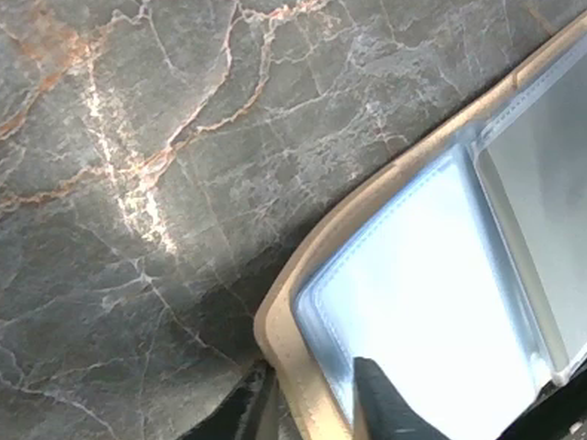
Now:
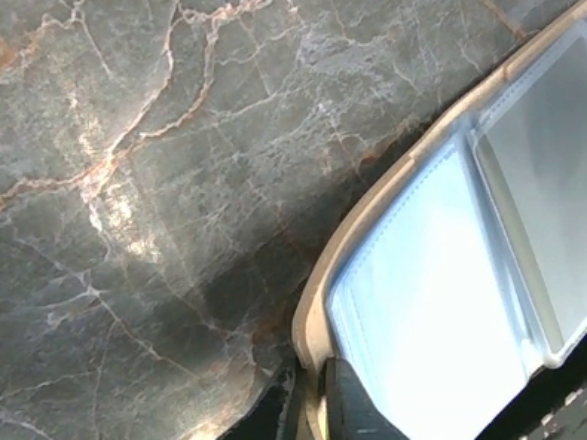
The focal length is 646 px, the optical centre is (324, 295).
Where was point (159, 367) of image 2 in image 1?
[204, 355]
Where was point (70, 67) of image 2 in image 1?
[136, 61]
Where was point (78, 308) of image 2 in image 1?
[130, 293]
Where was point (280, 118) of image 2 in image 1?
[329, 116]
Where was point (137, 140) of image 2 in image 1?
[194, 133]
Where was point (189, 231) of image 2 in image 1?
[238, 223]
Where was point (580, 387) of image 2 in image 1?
out of view
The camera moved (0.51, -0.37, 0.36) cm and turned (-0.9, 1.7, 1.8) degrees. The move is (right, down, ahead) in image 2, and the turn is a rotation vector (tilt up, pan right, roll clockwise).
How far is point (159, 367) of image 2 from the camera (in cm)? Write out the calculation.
Same point in image 1: (204, 355)
Lens distortion: small
With the camera's turn undone = (204, 355) rotated by (0.9, -1.7, -1.8) degrees = (186, 349)
Disparity in x = 186 - 159 = 27 px
Pixels from centre = 186 - 324 = -138 px
Depth = (focal length * move right - pixels from centre * move ahead) / disparity = (646 * 0.51 - (-138) * 0.36) / 27 = (329.46 - (-49.68)) / 27 = 379.14 / 27 = 14.0 cm
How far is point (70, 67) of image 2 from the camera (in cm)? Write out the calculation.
Same point in image 1: (136, 61)
Lens distortion: small
With the camera's turn undone = (136, 61) rotated by (0.9, -1.7, -1.8) degrees = (106, 54)
Disparity in x = 106 - 70 = 36 px
Pixels from centre = 106 - 324 = -218 px
Depth = (focal length * move right - pixels from centre * move ahead) / disparity = (646 * 0.51 - (-218) * 0.36) / 36 = (329.46 - (-78.48)) / 36 = 407.94 / 36 = 11.3 cm
